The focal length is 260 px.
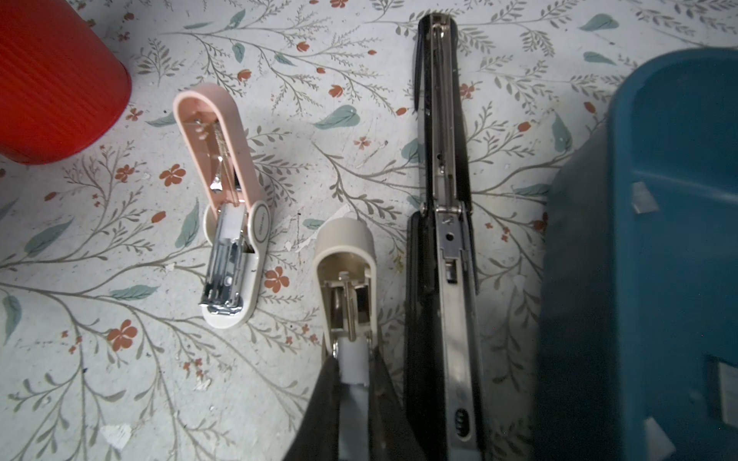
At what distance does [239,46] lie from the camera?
220 mm

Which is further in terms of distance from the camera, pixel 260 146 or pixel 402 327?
pixel 260 146

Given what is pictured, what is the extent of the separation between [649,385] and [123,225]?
298mm

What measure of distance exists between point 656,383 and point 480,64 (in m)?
0.206

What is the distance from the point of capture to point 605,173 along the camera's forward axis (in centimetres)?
9.6

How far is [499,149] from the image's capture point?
0.173m

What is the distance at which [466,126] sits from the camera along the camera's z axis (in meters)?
0.181

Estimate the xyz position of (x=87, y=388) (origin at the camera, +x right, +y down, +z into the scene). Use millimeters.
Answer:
(-140, 81, 135)

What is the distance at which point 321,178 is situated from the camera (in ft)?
0.564

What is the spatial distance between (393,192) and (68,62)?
0.224 m

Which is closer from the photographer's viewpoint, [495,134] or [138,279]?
[138,279]

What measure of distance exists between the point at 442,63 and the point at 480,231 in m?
0.102

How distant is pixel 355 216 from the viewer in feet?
0.529

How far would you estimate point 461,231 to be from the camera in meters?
0.127

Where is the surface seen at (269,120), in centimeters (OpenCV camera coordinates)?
(-6.3, -7.2, 19.1)

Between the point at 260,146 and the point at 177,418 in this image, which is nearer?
the point at 177,418

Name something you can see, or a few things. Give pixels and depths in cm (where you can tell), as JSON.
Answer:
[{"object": "small beige plastic stapler", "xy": [344, 259]}, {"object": "long black metal stapler", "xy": [443, 199], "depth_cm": 13.3}, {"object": "small grey metallic staple strips", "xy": [642, 197], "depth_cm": 14.7}, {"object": "small pink plastic stapler", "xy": [227, 199], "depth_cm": 14.1}]

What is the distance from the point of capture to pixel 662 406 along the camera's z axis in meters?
0.117
